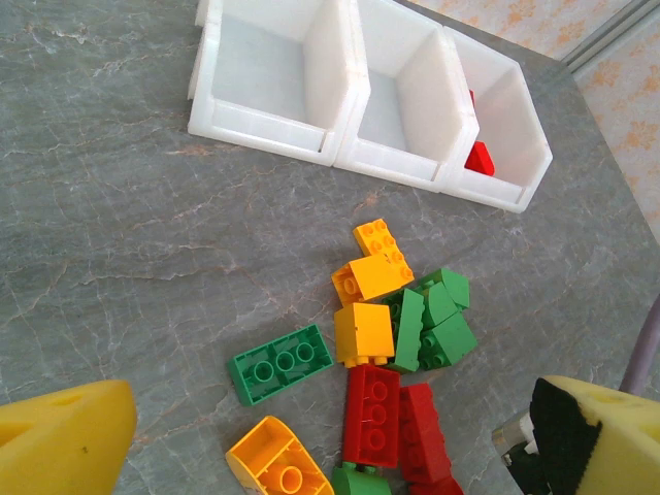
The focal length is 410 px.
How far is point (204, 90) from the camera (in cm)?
29.0
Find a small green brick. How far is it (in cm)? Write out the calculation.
Pixel: (406, 303)
Opposite edges: (403, 290), (407, 372)
Size in the image = sqrt((407 - 403)^2 + (372 - 290)^2) = 82 px
Physical size: about 6.4 cm
Depth = focal length * physical size / size in the image = 410 * 6.4 / 82 = 32.0 cm
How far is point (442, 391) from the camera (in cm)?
34.2
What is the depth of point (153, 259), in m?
0.28
